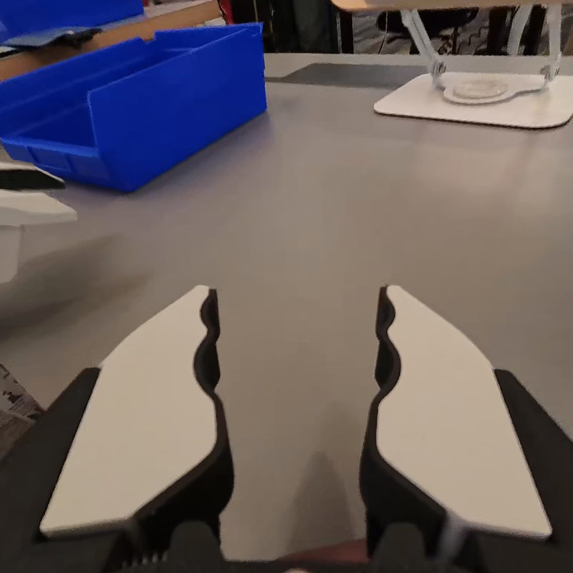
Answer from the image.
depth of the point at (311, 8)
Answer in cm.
206.5 centimeters.
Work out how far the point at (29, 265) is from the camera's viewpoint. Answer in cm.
37.2 centimeters.
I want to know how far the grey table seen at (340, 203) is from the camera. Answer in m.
0.367 meters.
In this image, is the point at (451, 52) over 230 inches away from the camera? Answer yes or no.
No.
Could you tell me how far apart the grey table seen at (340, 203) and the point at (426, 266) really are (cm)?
11.7 centimeters.
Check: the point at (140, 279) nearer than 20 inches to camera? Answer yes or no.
Yes.
